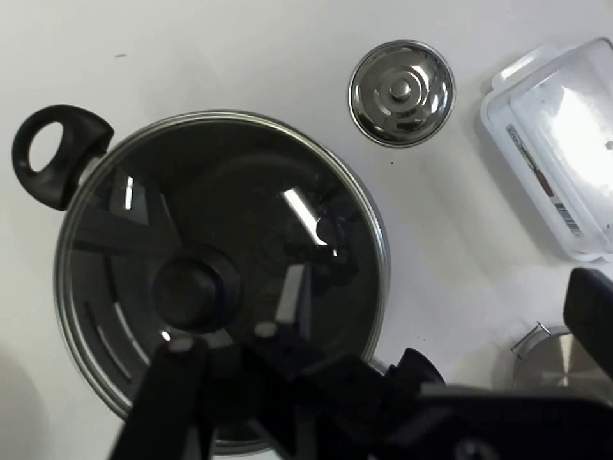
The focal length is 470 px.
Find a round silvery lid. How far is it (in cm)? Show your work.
Location: (403, 88)
Edge pixels: (401, 40), (401, 147)
Span in pixels = 147 - 40 = 107 px
Physical span ~ 9.5 cm
Distance from the camera = focal length * physical span / span in pixels = 470 * 9.5 / 107 = 41.7 cm
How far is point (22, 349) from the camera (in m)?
0.507
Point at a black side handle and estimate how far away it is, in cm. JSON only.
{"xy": [51, 184], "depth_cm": 37.4}
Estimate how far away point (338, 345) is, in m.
0.418
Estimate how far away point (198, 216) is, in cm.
45.3
